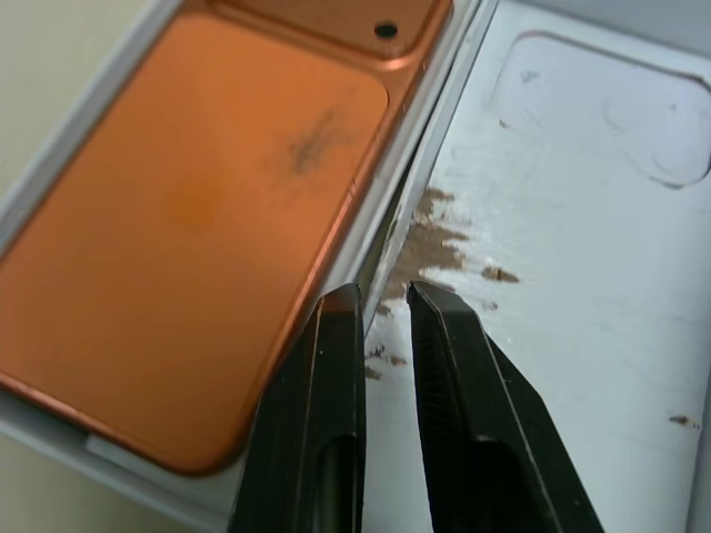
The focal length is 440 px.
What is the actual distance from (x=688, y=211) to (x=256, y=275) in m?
0.13

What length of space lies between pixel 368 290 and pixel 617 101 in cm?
11.0

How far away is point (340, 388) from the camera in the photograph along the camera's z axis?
0.06m

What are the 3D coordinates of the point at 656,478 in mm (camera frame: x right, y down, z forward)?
(76, 52, 106)

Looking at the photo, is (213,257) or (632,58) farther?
(632,58)

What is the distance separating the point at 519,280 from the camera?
12.4 centimetres

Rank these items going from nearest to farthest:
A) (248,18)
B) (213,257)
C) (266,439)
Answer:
1. (266,439)
2. (213,257)
3. (248,18)

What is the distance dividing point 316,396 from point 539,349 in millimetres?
80

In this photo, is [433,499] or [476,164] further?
[476,164]

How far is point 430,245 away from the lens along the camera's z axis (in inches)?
4.97

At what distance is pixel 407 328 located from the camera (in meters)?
0.11

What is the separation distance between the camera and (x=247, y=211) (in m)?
0.11

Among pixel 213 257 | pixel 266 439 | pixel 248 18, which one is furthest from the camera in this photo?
pixel 248 18

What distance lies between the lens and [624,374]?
11.5 centimetres

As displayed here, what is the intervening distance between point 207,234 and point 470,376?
0.07 m

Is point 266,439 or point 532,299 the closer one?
point 266,439

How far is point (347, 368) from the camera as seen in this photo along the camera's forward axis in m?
0.07

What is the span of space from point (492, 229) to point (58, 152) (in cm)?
12.2

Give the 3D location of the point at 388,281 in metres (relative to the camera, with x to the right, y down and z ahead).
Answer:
(0.010, 0.004, 0.112)

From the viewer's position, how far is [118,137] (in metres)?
0.12

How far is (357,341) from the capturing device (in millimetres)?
71

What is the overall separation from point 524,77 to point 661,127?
0.05 m

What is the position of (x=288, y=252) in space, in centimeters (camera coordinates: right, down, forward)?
(-1.5, -0.3, 10.6)
